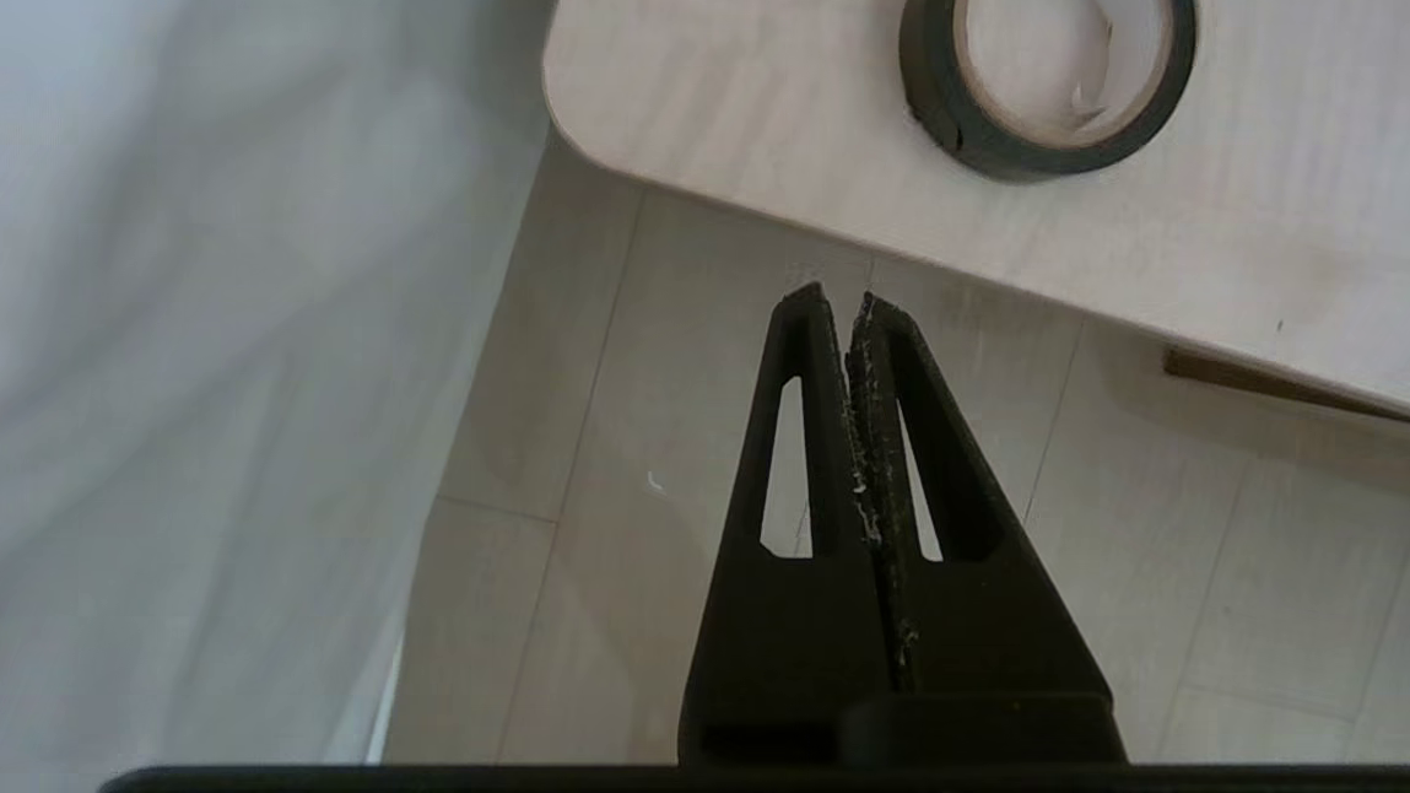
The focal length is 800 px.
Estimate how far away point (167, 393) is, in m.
0.139
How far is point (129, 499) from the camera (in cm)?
13.9
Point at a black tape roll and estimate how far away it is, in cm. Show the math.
Pixel: (989, 146)
Edges: (900, 44), (1195, 44)
Apparent span = 1195 - 900 = 295 px
Actual span: about 5.8 cm
Depth = focal length * actual span / apparent span = 800 * 5.8 / 295 = 15.7 cm
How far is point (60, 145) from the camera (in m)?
0.115
